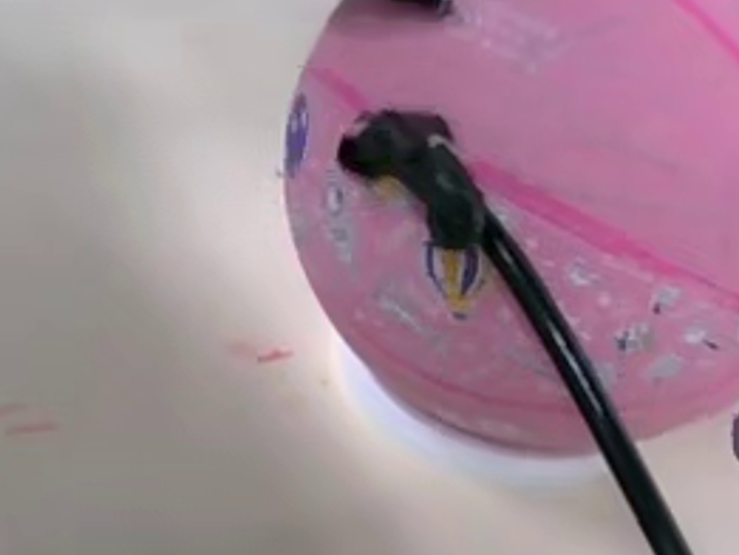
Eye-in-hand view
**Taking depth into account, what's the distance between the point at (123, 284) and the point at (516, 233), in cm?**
17.7 centimetres.

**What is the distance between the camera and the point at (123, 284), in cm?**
40.6 centimetres.

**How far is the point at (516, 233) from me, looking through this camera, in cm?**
28.3 centimetres.

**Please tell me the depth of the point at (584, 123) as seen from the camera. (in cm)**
28.2 centimetres.

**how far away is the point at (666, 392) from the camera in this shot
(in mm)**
309 millimetres.

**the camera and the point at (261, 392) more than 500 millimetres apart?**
Nope.

